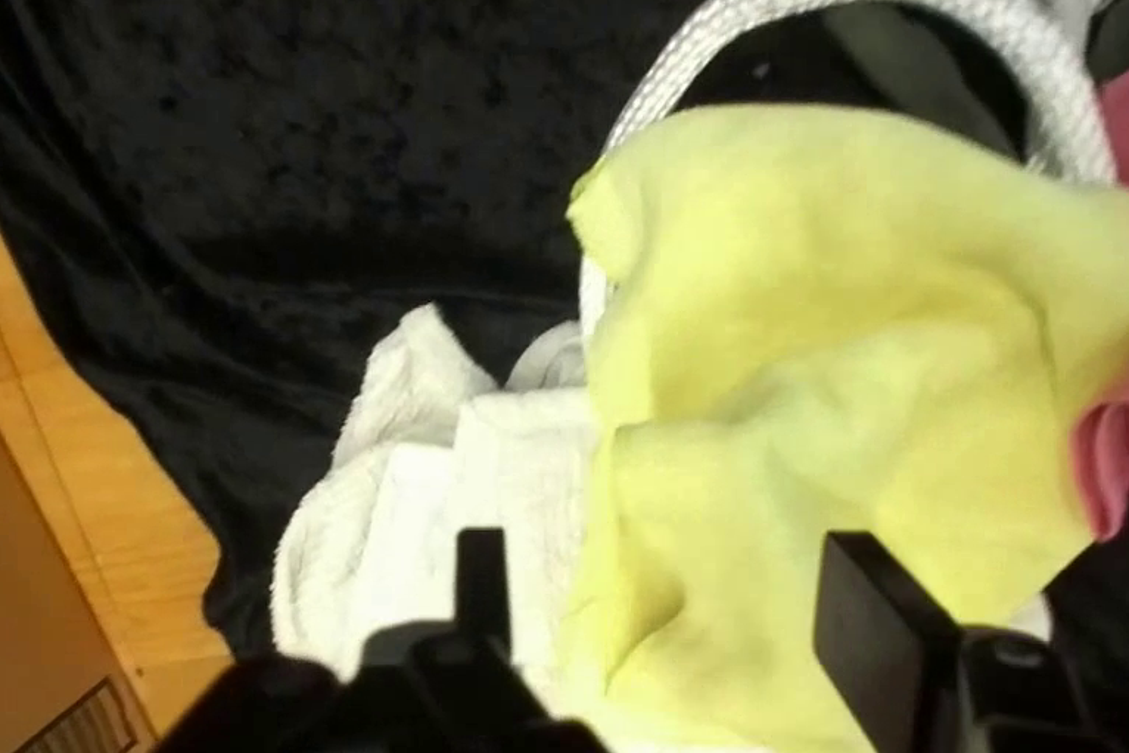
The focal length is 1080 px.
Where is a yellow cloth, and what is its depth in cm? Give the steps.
Pixel: (888, 302)
Edges: (591, 394), (1072, 478)
Size in the image = sqrt((1072 - 591)^2 + (478 - 394)^2) = 488 px
Actual size: about 12.7 cm
Distance from the camera = focal length * actual size / size in the image = 1080 * 12.7 / 488 = 28.1 cm
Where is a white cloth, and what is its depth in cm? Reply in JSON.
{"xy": [462, 453], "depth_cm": 37.3}
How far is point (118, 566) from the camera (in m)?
0.522
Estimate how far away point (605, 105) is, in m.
0.380
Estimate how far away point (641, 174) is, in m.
0.306
